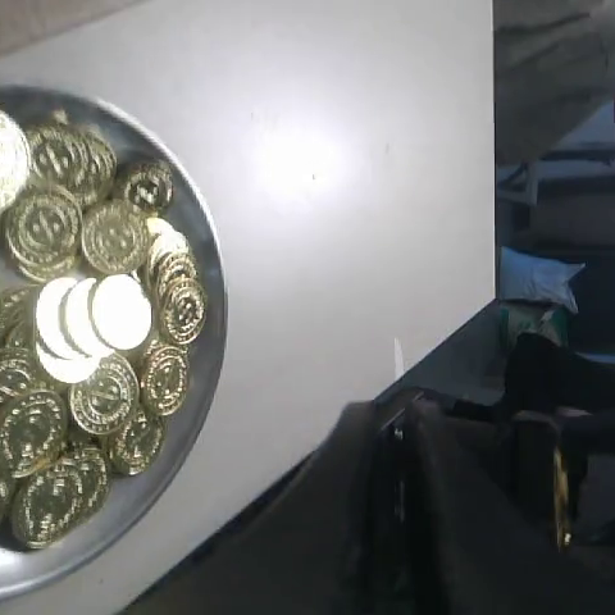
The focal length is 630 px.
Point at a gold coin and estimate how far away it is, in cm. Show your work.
Pixel: (28, 432)
Opposite edges: (27, 393), (27, 474)
Apparent size = 474 - 393 = 81 px
True size ~ 3.1 cm
Distance from the camera = focal length * true size / apparent size = 630 * 3.1 / 81 = 24.1 cm
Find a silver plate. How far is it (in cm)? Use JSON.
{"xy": [14, 573], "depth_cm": 24.3}
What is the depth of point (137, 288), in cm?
29.4
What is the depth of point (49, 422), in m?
0.254
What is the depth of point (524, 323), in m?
3.924
